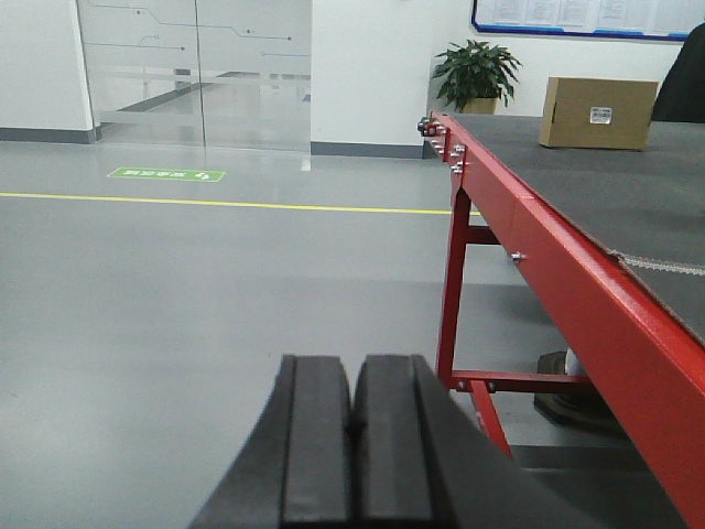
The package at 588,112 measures 14.7 cm across.
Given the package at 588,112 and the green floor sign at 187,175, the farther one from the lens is the green floor sign.
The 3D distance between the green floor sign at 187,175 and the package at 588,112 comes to 293.9 cm.
